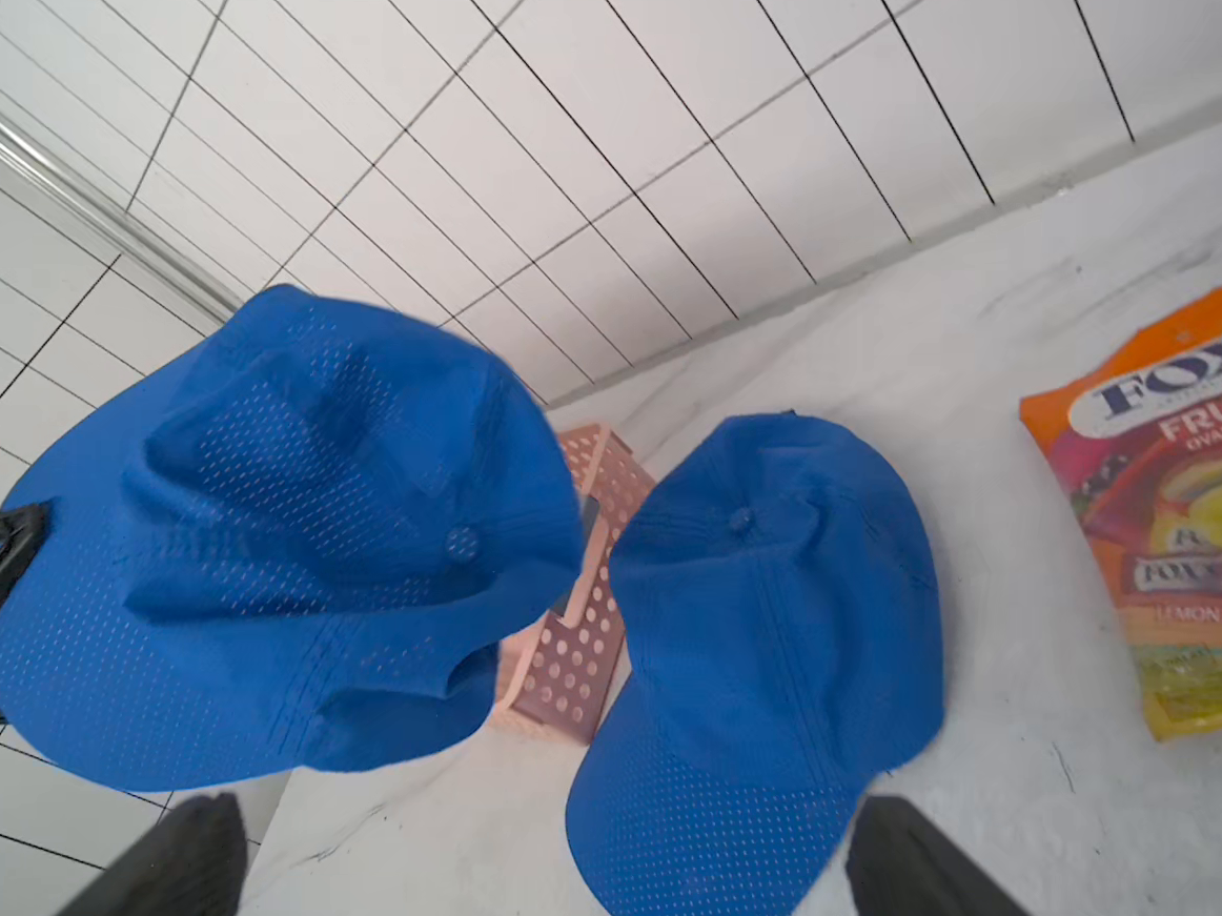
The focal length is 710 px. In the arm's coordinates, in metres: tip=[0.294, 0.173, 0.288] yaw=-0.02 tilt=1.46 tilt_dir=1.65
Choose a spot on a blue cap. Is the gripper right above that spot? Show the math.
Blue cap: pixel (771, 554)
Where the gripper would land: below the picture
Gap right in the picture ≈ -0.021 m
Gap up in the picture ≈ 0.196 m
Picture right, in the arm's axes = (cos(yaw), sin(yaw)) = (cos(-0.02), sin(-0.02)) = (1.000, -0.020)
Picture up, in the arm's axes = (-sin(yaw), cos(yaw)) = (0.020, 1.000)
Move = gap right × picture right + gap up × picture up = -0.021 × (1.000, -0.020) + 0.196 × (0.020, 1.000) = (-0.017, 0.196) m
Target = tip + move = (0.294, 0.173) + (-0.017, 0.196) = (0.277, 0.369) m
Length of the move = √((-0.017)² + 0.196²) = 0.197 m
Lined up (within 0.02 m)? 0.197 ≥ 0.02, so no
